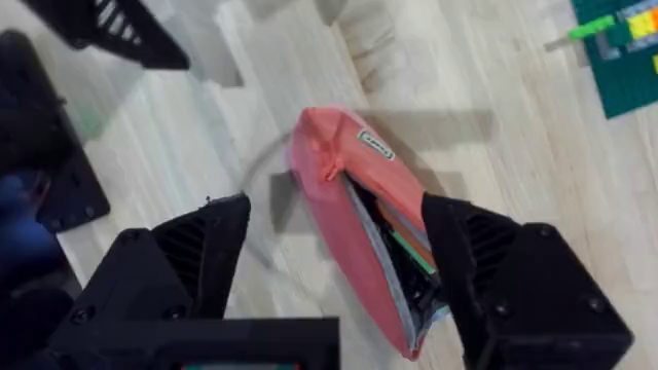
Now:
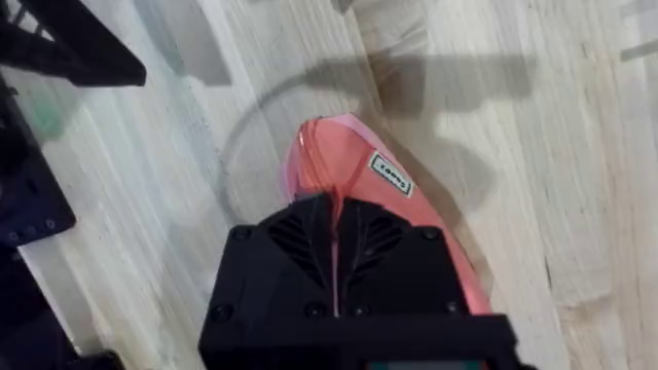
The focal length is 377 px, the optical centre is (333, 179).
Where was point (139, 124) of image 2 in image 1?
[167, 122]
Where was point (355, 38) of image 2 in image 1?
[340, 45]
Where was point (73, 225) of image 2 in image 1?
[108, 212]
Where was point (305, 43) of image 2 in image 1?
[302, 50]
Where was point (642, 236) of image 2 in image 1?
[583, 192]
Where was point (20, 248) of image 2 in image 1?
[58, 235]
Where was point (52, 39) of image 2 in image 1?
[132, 33]
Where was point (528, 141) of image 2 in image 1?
[483, 118]
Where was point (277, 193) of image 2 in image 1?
[282, 174]
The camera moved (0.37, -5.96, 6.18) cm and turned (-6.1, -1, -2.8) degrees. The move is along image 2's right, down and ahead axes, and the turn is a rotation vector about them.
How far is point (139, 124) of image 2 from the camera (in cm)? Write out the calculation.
Same point in image 1: (167, 122)
Lens distortion: small
With the camera's turn undone = (167, 122) rotated by (6.1, 1, 2.8) degrees = (175, 73)
Shift in y = 73 - 124 = -51 px
Pixels from centre = 73 - 179 = -106 px
Depth = (focal length * move down - pixels from centre * move ahead) / shift = (377 * (-5.96) - (-106) * 6.18) / (-51) = (-2246.92 - (-655.08)) / (-51) = -1591.84 / (-51) = 31.2 cm
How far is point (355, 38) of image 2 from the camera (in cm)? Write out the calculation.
Same point in image 1: (340, 45)
Lens distortion: small
With the camera's turn undone = (340, 45) rotated by (6.1, 1, 2.8) degrees = (355, -2)
Shift in y = -2 - 38 = -40 px
Pixels from centre = -2 - 179 = -181 px
Depth = (focal length * move down - pixels from centre * move ahead) / shift = (377 * (-5.96) - (-181) * 6.18) / (-40) = (-2246.92 - (-1118.58)) / (-40) = -1128.34 / (-40) = 28.2 cm
